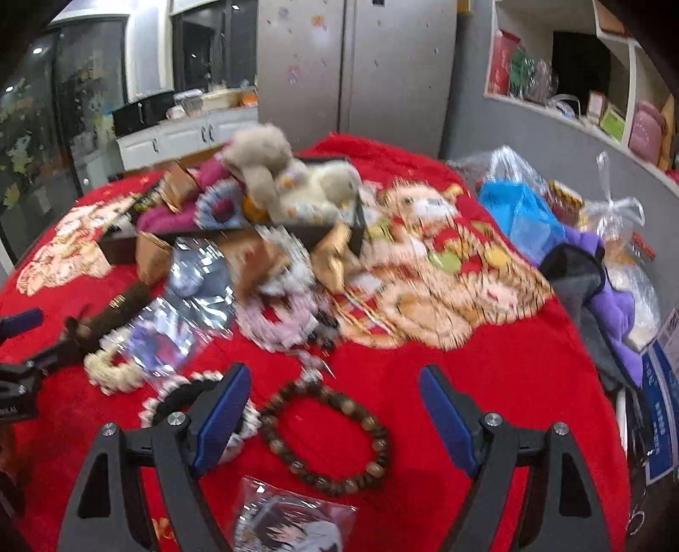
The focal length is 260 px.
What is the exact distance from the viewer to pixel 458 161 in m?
0.542

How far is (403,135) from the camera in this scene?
3.407ft

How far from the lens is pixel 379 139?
1066mm

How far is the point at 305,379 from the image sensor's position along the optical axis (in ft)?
0.511

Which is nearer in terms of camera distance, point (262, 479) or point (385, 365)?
point (262, 479)

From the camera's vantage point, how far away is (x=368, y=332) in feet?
0.615

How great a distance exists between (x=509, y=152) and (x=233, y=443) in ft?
1.984

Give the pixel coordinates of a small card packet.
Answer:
(293, 522)

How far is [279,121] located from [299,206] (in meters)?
1.097

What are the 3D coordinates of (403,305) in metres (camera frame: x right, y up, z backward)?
(0.056, -0.010, -0.206)

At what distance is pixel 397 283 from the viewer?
223 millimetres

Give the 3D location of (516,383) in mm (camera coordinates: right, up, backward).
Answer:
(137, -68, -153)

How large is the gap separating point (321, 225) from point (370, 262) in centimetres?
5.9

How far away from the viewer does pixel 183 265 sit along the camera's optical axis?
193mm

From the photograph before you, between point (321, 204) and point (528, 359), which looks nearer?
point (528, 359)

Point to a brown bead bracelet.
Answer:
(327, 437)

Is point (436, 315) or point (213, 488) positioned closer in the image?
point (213, 488)

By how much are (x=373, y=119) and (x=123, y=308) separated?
1.212m

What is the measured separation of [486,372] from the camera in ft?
0.531
